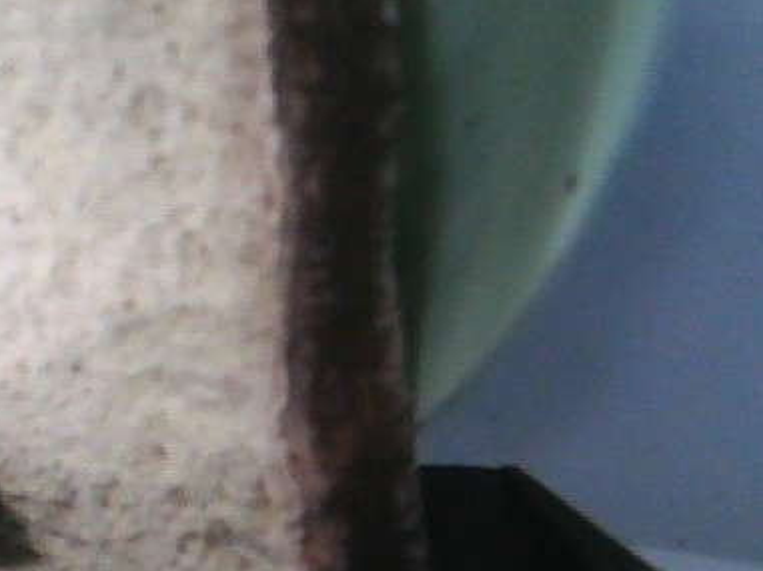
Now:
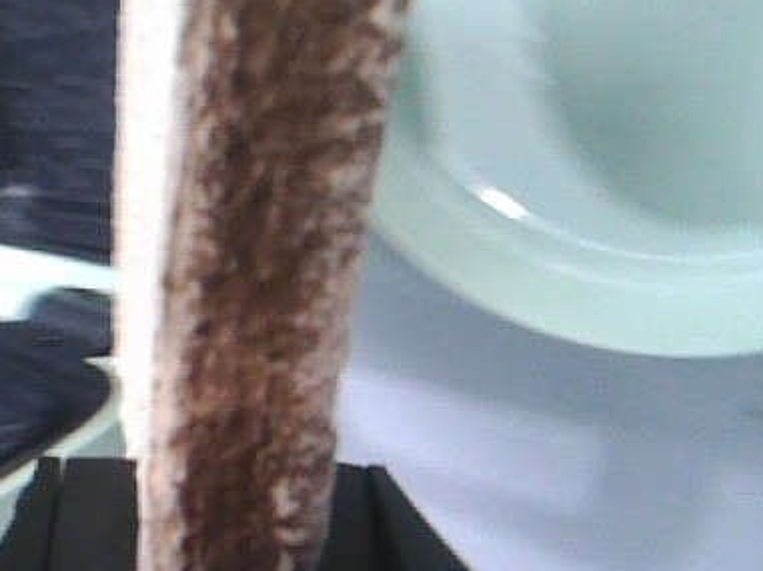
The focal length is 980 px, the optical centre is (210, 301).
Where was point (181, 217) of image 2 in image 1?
moved
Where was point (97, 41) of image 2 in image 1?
out of view
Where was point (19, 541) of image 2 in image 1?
on the gripper
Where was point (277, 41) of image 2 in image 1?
moved
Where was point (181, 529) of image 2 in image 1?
moved
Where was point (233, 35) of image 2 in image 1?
moved
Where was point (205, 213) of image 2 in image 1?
moved
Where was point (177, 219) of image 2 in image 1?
moved
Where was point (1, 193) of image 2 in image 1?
out of view
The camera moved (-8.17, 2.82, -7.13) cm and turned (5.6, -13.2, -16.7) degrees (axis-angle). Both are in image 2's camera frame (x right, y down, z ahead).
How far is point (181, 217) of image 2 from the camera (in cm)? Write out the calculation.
Match in image 1: it moved, so can't triangulate
Estimated depth ≈ 7.2 cm
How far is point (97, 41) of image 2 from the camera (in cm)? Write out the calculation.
Match in image 1: out of view, so can't triangulate
Estimated depth ≈ 27.0 cm
